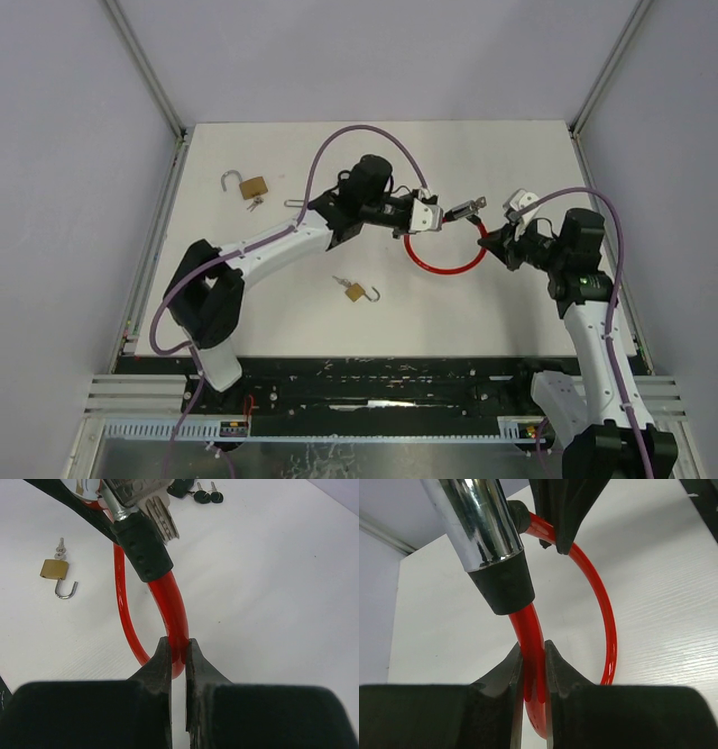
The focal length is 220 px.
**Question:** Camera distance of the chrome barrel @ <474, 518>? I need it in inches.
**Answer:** 2.8 inches

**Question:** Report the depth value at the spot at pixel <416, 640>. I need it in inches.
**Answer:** 20.1 inches

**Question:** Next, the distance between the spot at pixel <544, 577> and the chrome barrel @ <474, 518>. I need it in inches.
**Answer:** 13.3 inches

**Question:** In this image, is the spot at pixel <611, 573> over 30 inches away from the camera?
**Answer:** Nope

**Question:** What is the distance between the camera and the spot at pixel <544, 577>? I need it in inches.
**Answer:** 16.0 inches

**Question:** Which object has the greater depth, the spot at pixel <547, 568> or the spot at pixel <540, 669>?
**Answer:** The spot at pixel <547, 568>

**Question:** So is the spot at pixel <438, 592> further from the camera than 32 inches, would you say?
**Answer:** Nope

